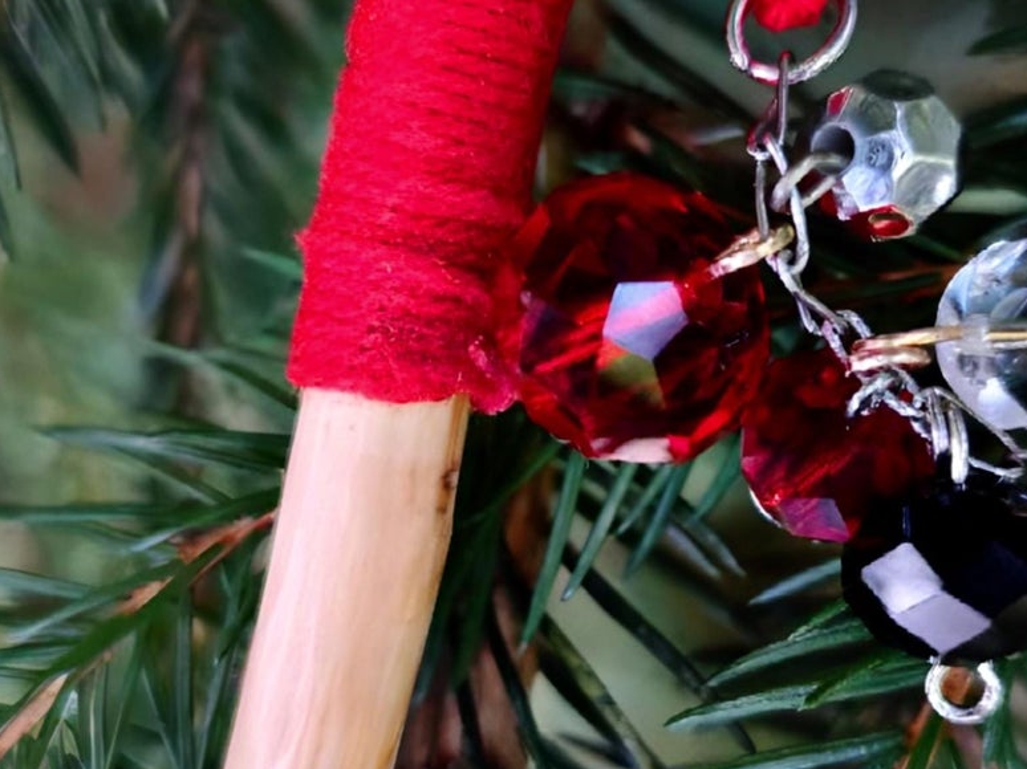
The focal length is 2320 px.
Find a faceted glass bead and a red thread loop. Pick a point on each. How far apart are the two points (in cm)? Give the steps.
Faceted glass bead: pixel (629, 320), depth ≈ 11.2 cm
Red thread loop: pixel (498, 35), depth ≈ 11.5 cm
Gap across the image ≈ 1.6 cm
Depth gap = 11.5 - 11.2 = 0.3 cm
Total distance = √(gap across the image² + depth gap²) = √(1.6² + 0.3²) = 1.6 cm
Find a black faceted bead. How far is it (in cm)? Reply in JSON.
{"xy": [963, 570], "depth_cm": 11.0}
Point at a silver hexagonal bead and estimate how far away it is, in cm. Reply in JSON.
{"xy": [889, 151], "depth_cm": 11.4}
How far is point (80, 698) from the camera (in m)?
0.124
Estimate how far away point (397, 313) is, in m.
0.115
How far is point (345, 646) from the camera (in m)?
0.114
